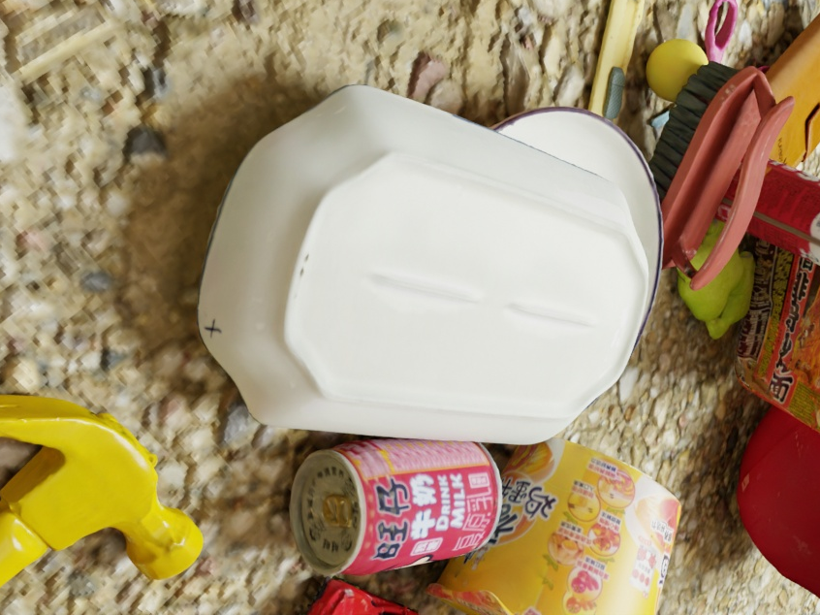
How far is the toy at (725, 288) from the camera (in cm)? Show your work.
Edge pixels: (715, 219), (716, 339)
Real size ≈ 9.1 cm
Size in the image = sqrt((716 - 715)^2 + (339 - 219)^2) = 120 px
Focal length ≈ 890 px
Depth = focal length * real size / size in the image = 890 * 9.1 / 120 = 67.5 cm
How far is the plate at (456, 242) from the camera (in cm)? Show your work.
Edge pixels: (203, 265), (658, 265)
Real size ≈ 22.5 cm
Size in the image = 658 - 203 = 455 px
Depth = focal length * real size / size in the image = 890 * 22.5 / 455 = 44.0 cm
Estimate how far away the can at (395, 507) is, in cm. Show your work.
Edge pixels: (289, 517), (501, 487)
Real size ≈ 11.2 cm
Size in the image = sqrt((501 - 289)^2 + (517 - 487)^2) = 214 px
Depth = focal length * real size / size in the image = 890 * 11.2 / 214 = 46.6 cm
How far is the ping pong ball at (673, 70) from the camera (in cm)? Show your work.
Edge pixels: (694, 42), (651, 90)
Real size ≈ 4.1 cm
Size in the image = sqrt((694 - 651)^2 + (90 - 42)^2) = 64 px
Depth = focal length * real size / size in the image = 890 * 4.1 / 64 = 57.0 cm
